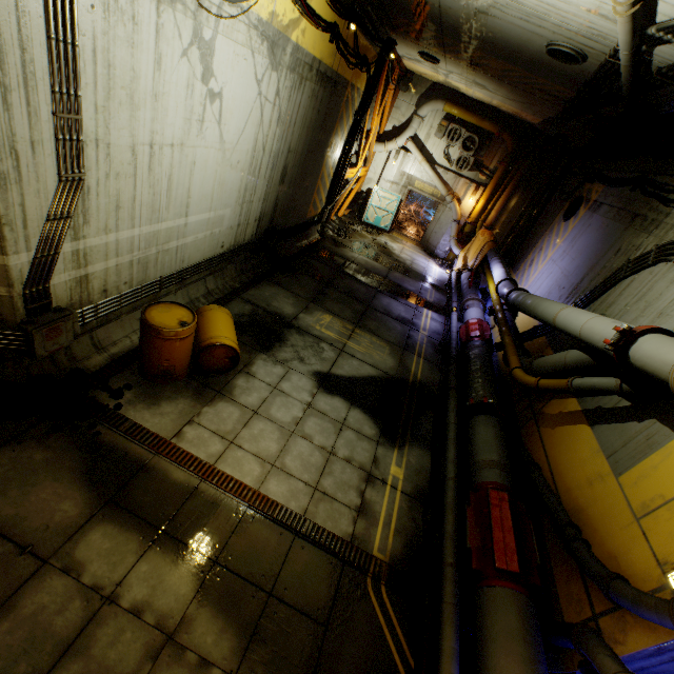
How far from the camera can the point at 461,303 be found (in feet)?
43.3

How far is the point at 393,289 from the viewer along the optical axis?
12.9m

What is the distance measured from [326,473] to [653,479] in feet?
14.5

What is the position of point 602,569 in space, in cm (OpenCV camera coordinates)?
(325, 284, 412)

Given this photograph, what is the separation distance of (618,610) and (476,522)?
1717mm

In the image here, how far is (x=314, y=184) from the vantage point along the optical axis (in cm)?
1184

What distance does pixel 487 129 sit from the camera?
15938 millimetres

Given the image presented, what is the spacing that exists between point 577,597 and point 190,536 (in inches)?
203

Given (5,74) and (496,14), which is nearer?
(5,74)

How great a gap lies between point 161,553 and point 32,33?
5425 mm

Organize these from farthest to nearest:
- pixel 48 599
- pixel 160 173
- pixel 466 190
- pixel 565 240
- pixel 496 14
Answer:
1. pixel 466 190
2. pixel 565 240
3. pixel 496 14
4. pixel 160 173
5. pixel 48 599

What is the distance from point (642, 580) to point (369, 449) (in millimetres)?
3830

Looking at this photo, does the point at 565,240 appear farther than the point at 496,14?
Yes

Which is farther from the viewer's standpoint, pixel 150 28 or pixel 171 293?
pixel 171 293

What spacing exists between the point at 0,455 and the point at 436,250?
19043mm

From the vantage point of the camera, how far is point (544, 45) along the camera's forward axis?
6887 millimetres

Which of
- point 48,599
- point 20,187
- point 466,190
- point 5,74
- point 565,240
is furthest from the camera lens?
point 466,190

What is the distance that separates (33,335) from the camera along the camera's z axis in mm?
4367

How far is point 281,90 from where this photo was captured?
7258mm

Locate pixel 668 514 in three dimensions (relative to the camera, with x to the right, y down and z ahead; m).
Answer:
(3.92, 2.10, 3.98)

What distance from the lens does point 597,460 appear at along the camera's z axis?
5301 mm

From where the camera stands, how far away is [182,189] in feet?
19.4

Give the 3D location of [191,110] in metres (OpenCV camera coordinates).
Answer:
(-2.27, -3.54, 5.25)
